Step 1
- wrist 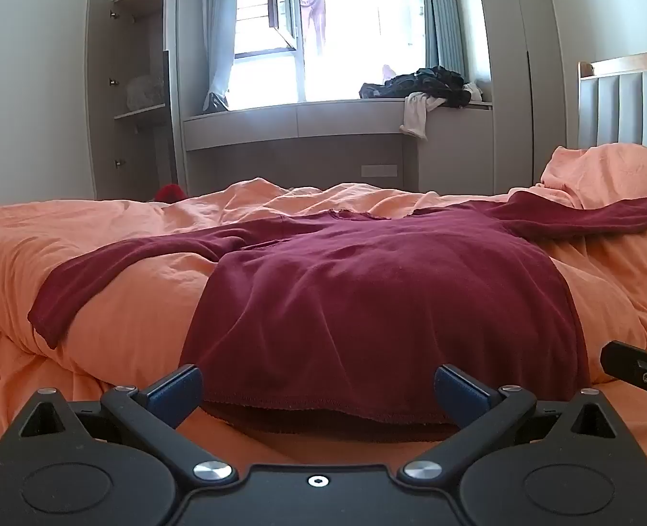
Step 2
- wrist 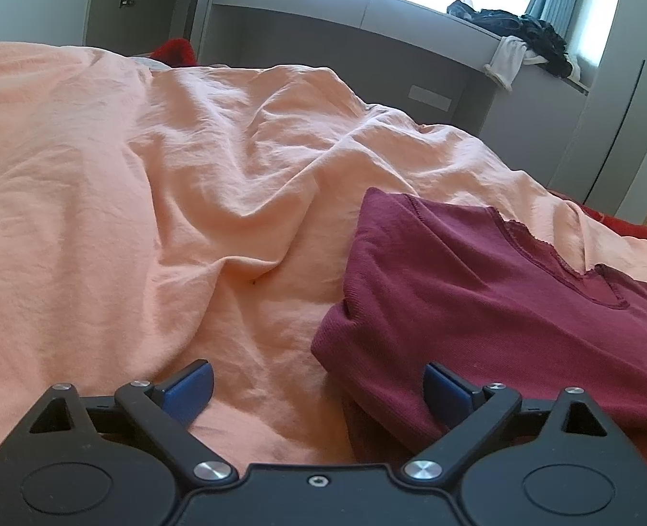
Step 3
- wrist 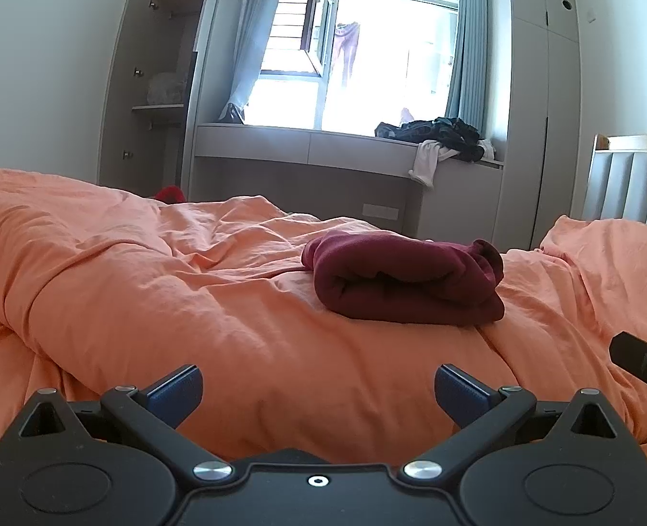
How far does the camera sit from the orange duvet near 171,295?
31.4 cm

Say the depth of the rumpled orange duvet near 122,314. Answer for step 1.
31.1 cm

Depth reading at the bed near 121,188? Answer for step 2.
20.3 cm

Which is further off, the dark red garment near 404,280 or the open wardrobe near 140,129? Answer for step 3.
The open wardrobe

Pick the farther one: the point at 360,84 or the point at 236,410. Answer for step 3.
The point at 360,84

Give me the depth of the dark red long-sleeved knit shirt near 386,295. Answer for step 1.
29.4 cm

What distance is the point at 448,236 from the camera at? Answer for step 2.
25.4 cm

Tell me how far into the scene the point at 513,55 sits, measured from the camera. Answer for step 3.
170.7 cm

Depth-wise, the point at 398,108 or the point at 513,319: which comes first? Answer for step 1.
The point at 513,319

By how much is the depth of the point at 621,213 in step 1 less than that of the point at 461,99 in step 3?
175.8 cm

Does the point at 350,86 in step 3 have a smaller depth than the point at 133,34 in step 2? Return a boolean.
False

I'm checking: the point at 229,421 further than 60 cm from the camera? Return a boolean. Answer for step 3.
False

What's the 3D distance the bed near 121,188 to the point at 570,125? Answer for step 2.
189.8 cm

